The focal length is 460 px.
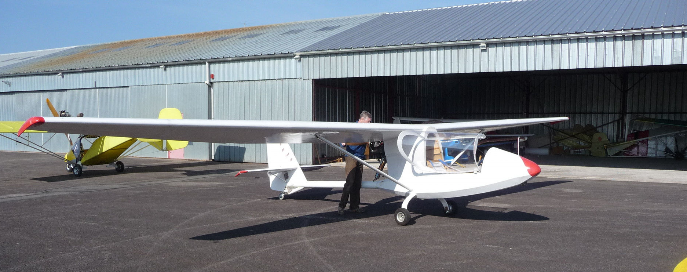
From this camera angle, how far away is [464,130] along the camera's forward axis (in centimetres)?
891

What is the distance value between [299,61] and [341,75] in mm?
1795

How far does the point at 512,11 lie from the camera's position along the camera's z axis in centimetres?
1994

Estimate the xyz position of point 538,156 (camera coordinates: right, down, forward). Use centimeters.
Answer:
(966, 100, 2274)

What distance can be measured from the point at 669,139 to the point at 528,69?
11.7 m

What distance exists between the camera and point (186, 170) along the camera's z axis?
15824mm

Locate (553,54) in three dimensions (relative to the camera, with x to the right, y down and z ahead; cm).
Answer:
(656, -253, 1434)

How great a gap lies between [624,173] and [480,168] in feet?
33.5

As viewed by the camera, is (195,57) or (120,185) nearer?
(120,185)

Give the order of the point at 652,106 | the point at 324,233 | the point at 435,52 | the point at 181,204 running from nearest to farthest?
the point at 324,233 → the point at 181,204 → the point at 435,52 → the point at 652,106

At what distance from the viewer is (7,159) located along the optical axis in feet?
66.1

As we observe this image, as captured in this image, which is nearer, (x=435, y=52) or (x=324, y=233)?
(x=324, y=233)

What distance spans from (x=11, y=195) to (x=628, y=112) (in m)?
28.2

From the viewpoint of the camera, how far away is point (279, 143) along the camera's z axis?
26.7ft

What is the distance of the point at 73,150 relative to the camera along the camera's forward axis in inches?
566

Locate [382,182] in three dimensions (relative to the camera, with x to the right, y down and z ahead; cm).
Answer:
(64, 77, 752)

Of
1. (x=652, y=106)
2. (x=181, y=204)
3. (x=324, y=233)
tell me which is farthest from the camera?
(x=652, y=106)

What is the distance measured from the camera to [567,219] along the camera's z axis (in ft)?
23.4

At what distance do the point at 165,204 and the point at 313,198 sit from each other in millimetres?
2857

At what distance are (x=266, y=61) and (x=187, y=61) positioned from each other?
3996mm

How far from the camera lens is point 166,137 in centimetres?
570

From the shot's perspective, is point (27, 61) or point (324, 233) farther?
point (27, 61)

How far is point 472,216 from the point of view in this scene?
745 cm
